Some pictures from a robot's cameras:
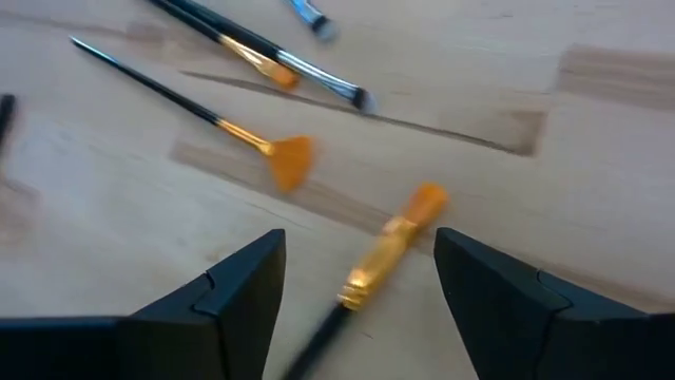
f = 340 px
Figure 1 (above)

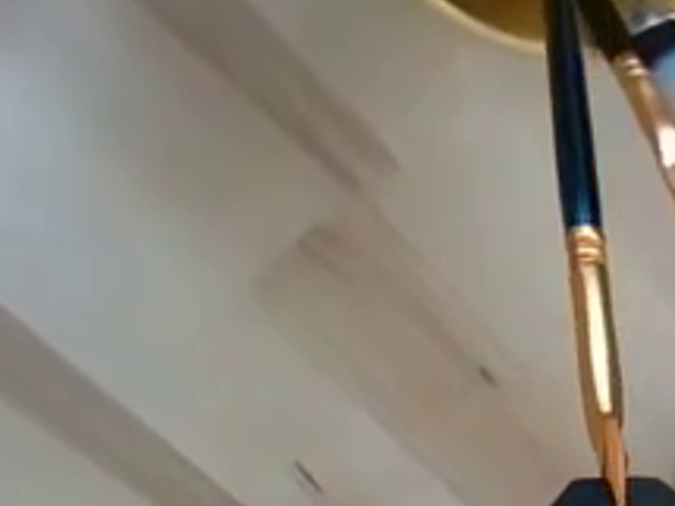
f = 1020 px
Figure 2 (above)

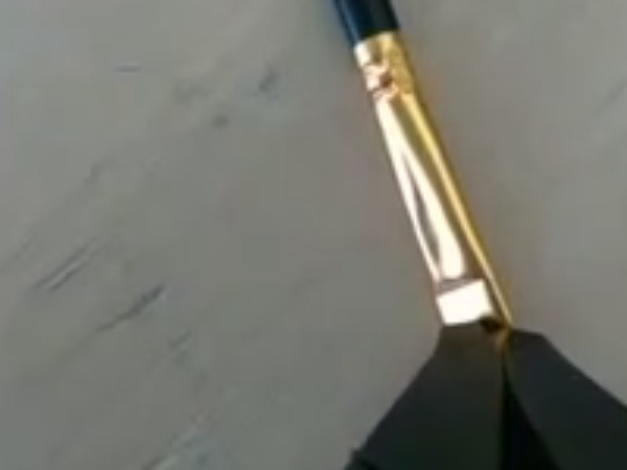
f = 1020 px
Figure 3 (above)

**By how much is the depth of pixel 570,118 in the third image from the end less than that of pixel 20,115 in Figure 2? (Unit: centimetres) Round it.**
16

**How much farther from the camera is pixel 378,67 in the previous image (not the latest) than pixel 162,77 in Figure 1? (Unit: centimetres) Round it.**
10

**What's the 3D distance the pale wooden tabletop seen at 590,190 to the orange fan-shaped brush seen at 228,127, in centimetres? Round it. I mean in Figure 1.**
15

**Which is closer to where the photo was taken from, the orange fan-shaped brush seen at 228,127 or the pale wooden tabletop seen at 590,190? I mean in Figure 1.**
pale wooden tabletop

